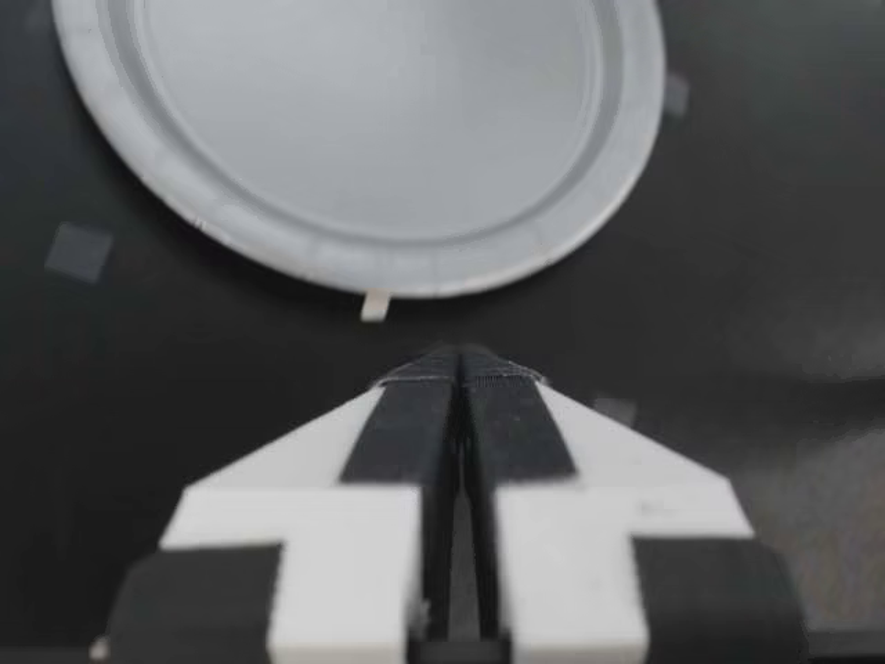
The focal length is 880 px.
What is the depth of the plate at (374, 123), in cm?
36.3
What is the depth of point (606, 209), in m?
0.376
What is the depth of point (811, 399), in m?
0.397
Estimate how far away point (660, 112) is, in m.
0.419
